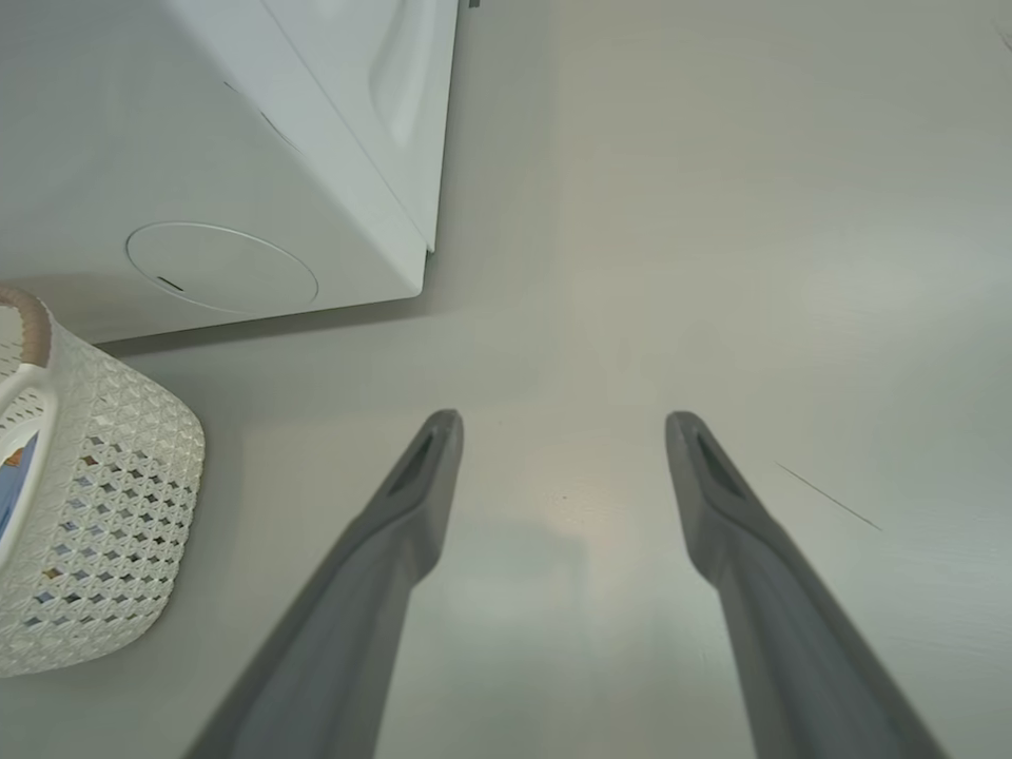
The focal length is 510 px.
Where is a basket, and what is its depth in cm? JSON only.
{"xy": [79, 497], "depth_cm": 29.5}
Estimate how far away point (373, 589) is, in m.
0.073
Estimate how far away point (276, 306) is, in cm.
39.2
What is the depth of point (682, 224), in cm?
39.6
